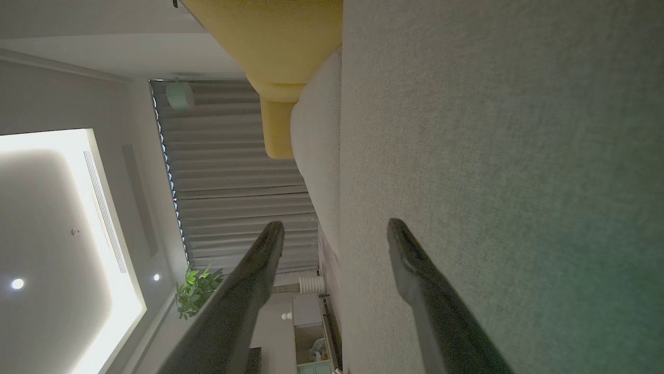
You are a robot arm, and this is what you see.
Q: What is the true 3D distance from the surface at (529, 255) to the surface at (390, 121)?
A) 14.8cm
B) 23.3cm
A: A)
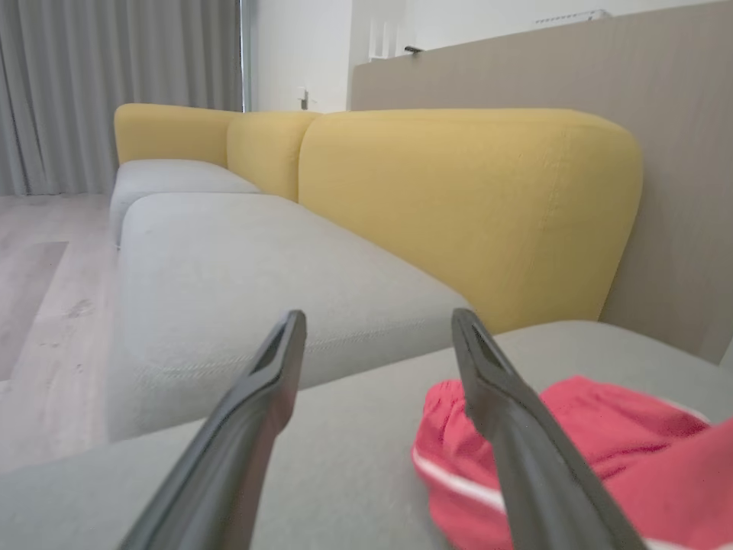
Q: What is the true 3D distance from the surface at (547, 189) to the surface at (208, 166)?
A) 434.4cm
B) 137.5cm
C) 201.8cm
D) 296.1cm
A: C)
